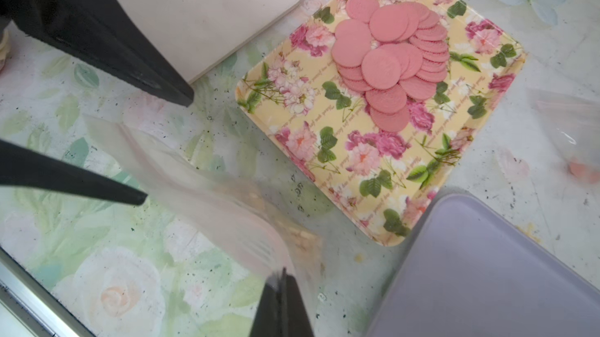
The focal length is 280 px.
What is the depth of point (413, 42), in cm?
32.0
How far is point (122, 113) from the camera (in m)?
0.28
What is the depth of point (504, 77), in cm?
32.7
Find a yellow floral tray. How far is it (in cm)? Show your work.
Pixel: (379, 173)
Edge pixels: (310, 19), (460, 155)
Span in pixels = √((460 - 310)² + (155 - 19)²) = 202 px
Actual span ≈ 21.5 cm
Depth = focal length × actual span / span in pixels = 280 × 21.5 / 202 = 29.8 cm
